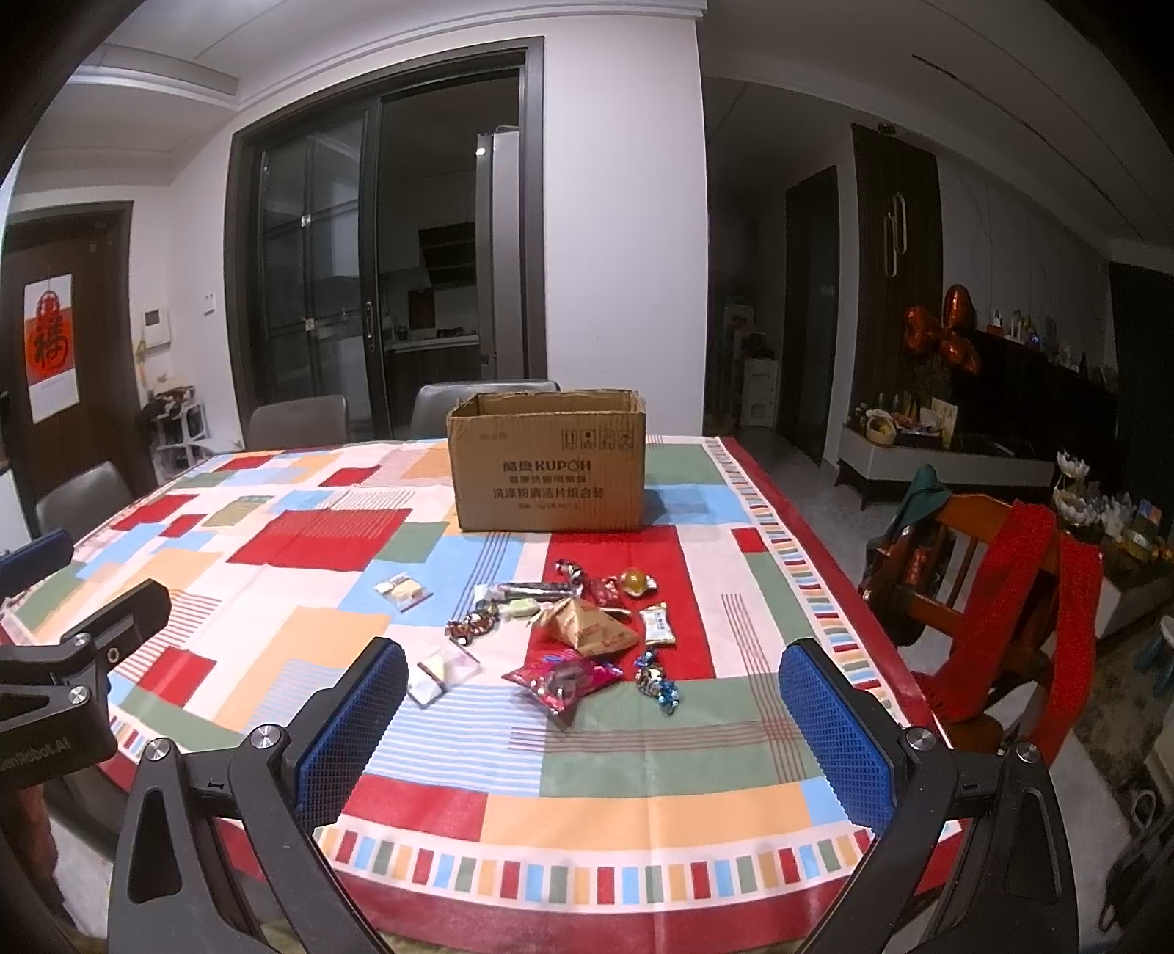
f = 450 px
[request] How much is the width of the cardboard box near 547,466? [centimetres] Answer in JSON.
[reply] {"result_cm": 23.2}
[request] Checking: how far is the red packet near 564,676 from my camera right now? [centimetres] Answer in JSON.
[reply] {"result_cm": 32.1}
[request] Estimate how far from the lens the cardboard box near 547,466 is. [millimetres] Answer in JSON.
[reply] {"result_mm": 526}
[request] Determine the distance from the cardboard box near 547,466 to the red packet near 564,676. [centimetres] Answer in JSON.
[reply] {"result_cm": 27.0}
